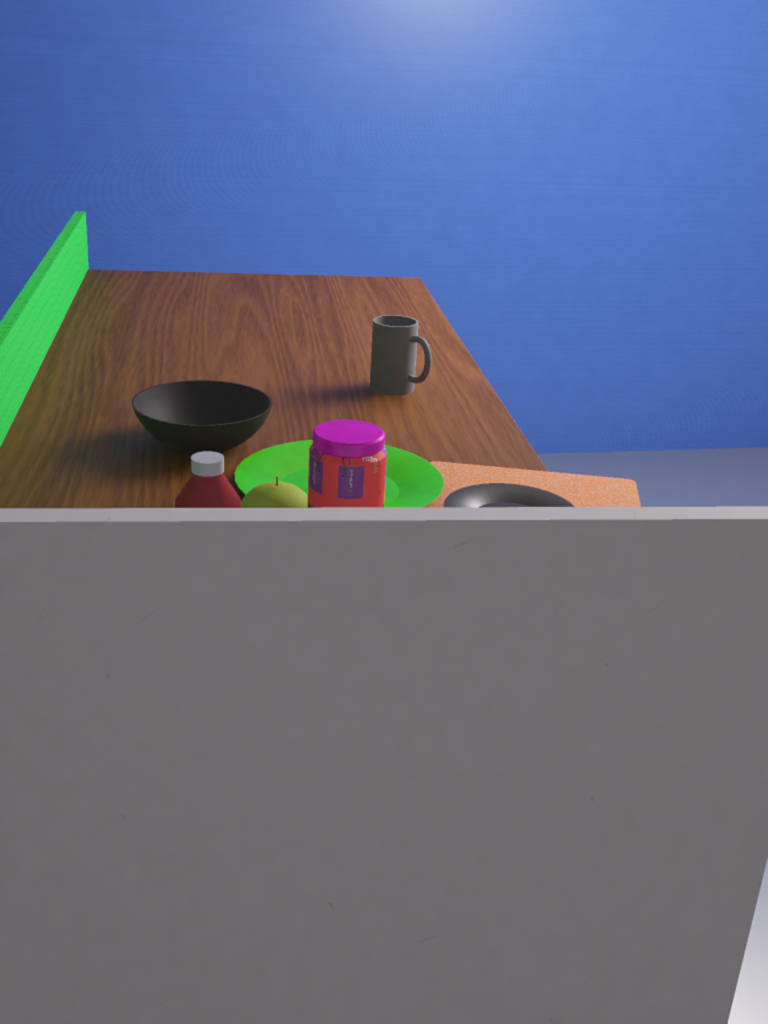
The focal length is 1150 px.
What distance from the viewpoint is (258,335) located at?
196.3 centimetres

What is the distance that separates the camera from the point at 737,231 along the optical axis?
380.5 cm

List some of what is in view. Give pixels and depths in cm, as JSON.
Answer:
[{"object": "mug", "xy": [396, 355], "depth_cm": 167.9}]

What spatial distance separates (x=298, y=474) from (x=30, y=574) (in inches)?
27.17

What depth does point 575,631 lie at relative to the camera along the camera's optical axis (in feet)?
2.569

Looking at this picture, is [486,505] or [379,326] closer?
[486,505]

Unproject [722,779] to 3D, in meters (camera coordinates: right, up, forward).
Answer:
(0.252, -0.199, 0.853)

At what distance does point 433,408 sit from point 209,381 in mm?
330

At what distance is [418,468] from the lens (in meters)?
1.399

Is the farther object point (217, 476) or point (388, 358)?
point (388, 358)

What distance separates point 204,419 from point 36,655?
0.823 meters

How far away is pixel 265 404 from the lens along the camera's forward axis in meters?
1.496

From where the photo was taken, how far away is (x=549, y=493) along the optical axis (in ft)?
4.434

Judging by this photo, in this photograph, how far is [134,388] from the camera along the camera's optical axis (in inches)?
65.83

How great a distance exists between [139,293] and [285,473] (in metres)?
0.945

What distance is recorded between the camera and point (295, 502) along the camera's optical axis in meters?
1.170

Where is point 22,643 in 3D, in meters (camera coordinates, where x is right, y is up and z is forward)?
(-0.232, -0.084, 0.735)

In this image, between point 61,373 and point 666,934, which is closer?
point 666,934
